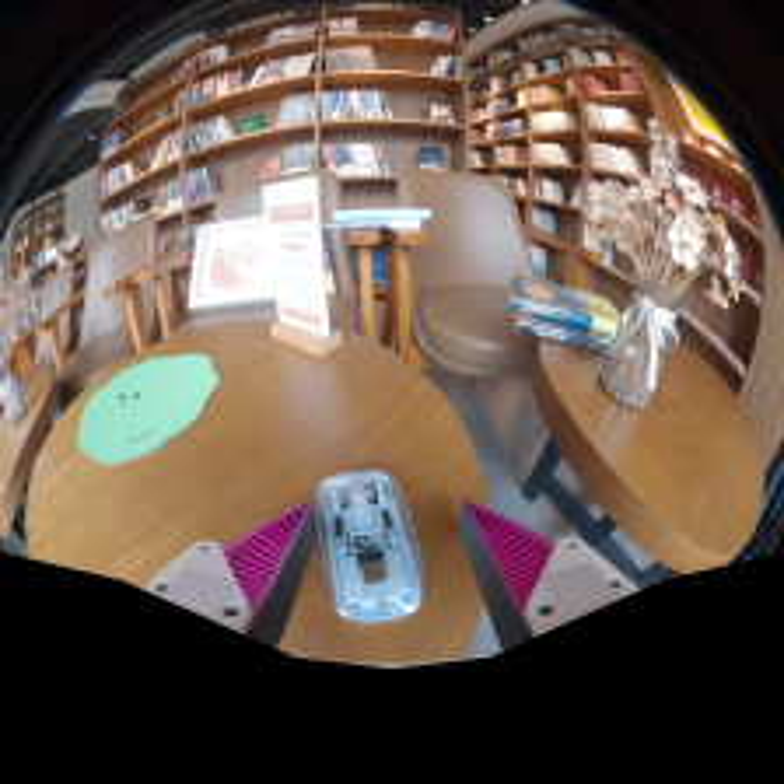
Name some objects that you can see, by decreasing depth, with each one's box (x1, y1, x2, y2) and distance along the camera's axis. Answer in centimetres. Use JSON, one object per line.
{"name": "book", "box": [528, 245, 546, 276], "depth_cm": 229.5}
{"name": "book", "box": [532, 206, 556, 238], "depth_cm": 228.1}
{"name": "book", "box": [420, 147, 444, 172], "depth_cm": 148.2}
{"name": "brown leather chair", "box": [399, 168, 539, 374], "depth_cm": 94.8}
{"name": "white picture frame", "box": [189, 217, 276, 312], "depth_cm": 79.5}
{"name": "brown leather chair", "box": [175, 172, 360, 332], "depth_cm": 79.1}
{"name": "book", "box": [511, 276, 620, 340], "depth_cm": 43.3}
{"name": "book", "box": [514, 312, 612, 354], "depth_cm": 42.4}
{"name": "white menu sign", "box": [262, 175, 329, 336], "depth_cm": 29.2}
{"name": "glass vase", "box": [598, 273, 686, 410], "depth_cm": 24.7}

